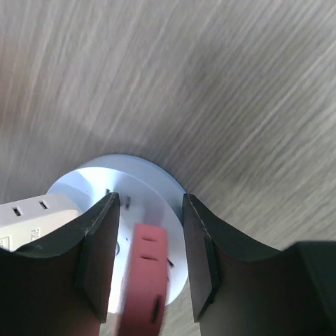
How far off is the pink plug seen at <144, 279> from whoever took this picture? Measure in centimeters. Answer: around 11.4 centimeters
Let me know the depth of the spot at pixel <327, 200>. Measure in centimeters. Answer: around 14.0 centimeters
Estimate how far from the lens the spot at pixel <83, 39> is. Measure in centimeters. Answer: around 15.6 centimeters
